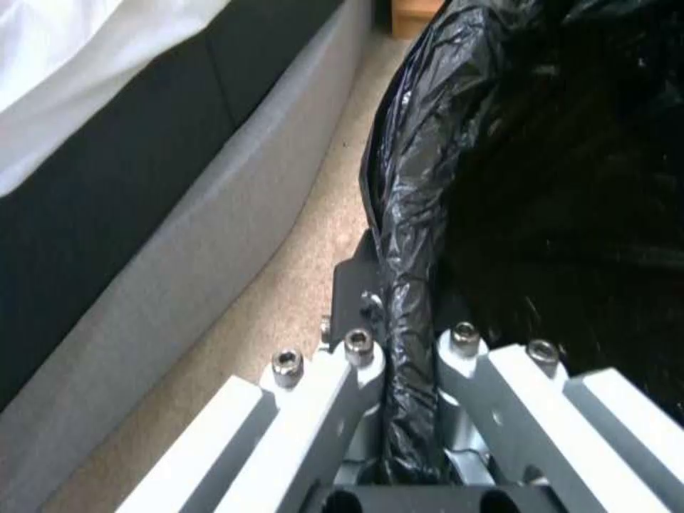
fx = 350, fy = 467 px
- I'd like to know the distance between the point at x=133, y=405 and the point at x=370, y=65. Measure in cm.
= 83.1
- What distance separates the point at x=133, y=405 from the camera in cm?
= 49.6
- How far does the camera sit from the point at x=216, y=289 in cm?
= 54.4
- What's the depth to the point at x=370, y=65 in cm?
= 97.1
- The point at x=99, y=99 is how far from the camera in cm?
= 32.1
- Give the depth of the point at x=135, y=229 relative to the camera. Measure in cm.
= 40.6
- Less than 26 centimetres from the camera: is that where the point at x=417, y=80 is? Reply YES or NO.
= YES
